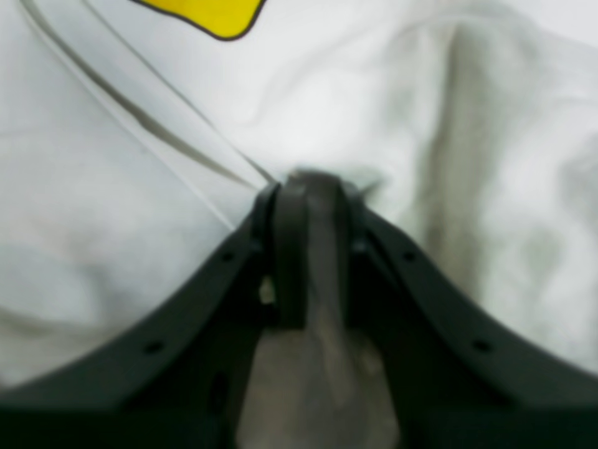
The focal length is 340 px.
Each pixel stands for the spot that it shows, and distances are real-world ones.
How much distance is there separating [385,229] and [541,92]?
0.252 feet

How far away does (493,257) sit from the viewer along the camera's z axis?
0.362 feet

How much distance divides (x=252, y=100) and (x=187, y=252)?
0.191ft

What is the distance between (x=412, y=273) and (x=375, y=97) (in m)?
0.071

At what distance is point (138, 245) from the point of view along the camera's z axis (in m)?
0.122

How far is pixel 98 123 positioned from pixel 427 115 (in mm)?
115

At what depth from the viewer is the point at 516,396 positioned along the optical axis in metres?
0.045

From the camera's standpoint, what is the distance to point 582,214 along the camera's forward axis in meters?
0.110

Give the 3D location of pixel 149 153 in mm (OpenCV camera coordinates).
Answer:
(-52, -25, 123)

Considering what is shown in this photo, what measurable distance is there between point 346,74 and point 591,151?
0.292 feet

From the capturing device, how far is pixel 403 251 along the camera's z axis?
8.5 centimetres

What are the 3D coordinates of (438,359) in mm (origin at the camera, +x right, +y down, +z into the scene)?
(26, 25, 61)

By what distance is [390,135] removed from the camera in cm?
11.8

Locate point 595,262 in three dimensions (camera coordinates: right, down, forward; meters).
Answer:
(0.101, 0.013, 0.110)

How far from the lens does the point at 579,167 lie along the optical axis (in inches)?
4.37

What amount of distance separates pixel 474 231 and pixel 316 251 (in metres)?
0.053

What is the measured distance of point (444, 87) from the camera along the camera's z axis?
116 millimetres

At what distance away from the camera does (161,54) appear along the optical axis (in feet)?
0.405
